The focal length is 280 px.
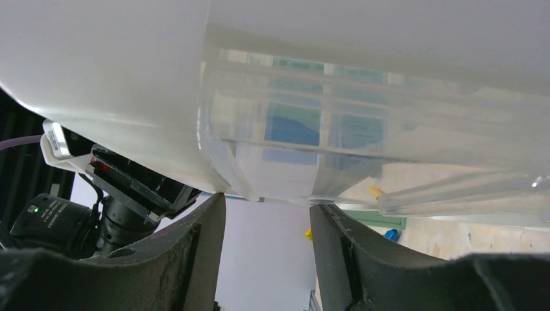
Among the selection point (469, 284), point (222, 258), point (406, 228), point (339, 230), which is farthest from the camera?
point (222, 258)

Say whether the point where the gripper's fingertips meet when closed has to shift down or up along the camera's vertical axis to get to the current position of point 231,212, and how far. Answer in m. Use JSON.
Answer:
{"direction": "down", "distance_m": 0.178}

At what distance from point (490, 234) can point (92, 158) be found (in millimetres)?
369

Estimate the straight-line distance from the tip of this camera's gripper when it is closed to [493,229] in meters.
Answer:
0.206

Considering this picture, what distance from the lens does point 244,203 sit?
39.81 inches

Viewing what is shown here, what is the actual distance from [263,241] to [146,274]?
0.990 metres

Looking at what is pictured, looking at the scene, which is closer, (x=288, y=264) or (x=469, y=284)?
(x=469, y=284)

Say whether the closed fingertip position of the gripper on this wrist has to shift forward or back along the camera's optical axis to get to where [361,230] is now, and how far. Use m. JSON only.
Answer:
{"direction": "back", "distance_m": 0.058}

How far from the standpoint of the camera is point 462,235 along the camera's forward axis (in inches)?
10.47

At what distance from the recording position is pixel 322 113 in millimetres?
63

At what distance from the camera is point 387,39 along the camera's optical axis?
0.046m

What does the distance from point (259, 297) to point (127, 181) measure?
2.853 feet

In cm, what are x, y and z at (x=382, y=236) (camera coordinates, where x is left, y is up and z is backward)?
(-3.3, -2.4, -8.5)

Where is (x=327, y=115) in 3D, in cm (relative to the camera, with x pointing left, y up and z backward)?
(-1.2, 1.0, -6.3)

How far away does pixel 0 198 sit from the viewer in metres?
2.332

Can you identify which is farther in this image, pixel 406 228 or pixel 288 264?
pixel 288 264

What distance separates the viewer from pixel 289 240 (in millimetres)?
1009

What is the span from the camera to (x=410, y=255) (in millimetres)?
67

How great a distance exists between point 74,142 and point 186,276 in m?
0.269

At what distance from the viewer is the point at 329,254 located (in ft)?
0.320

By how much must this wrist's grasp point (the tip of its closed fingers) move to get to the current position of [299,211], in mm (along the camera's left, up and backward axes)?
(-94, -176, -869)

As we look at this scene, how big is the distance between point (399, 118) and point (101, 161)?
0.911ft

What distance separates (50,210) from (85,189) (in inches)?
23.92

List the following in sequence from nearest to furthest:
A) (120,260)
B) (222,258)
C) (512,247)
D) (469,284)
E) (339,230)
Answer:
(469,284)
(120,260)
(339,230)
(512,247)
(222,258)

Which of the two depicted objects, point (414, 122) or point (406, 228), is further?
point (406, 228)

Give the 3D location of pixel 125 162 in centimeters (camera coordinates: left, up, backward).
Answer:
(14.2, -0.5, -26.5)

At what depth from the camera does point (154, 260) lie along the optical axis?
0.060 metres
